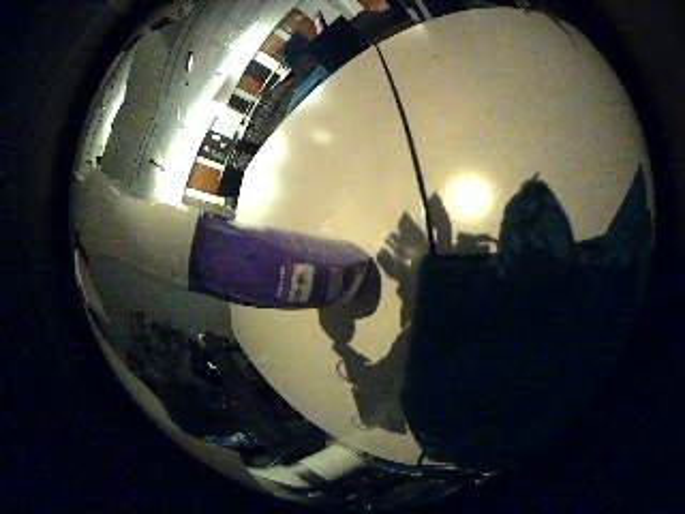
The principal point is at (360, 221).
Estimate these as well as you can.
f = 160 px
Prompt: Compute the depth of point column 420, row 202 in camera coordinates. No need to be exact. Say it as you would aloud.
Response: One hundred forty-four millimetres

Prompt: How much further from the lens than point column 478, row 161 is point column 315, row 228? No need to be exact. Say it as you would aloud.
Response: One hundred eleven millimetres

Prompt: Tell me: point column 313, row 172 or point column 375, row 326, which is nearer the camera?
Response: Point column 375, row 326

